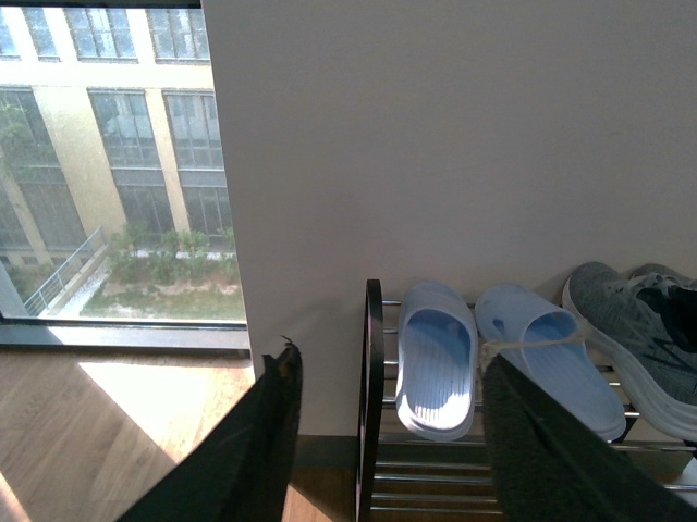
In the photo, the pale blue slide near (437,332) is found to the right of the gripper.
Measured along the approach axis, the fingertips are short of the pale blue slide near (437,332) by 34.5 cm.
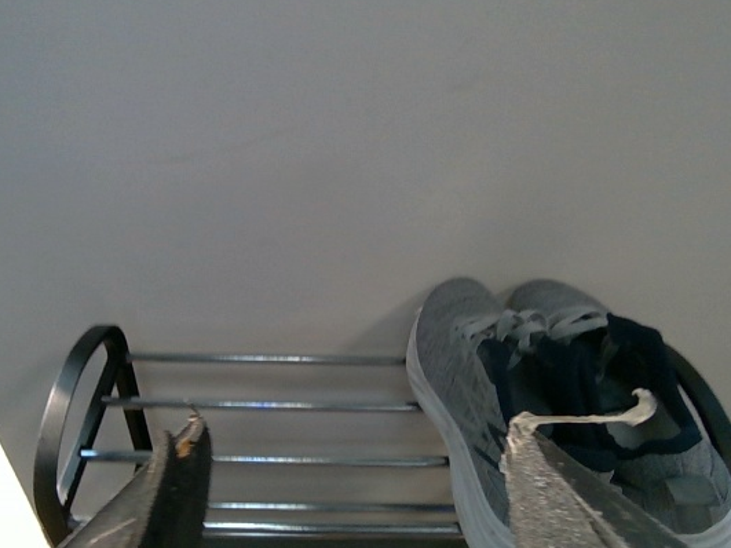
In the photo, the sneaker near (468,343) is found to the right of the gripper.
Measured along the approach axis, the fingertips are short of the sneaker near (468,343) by 26.5 cm.
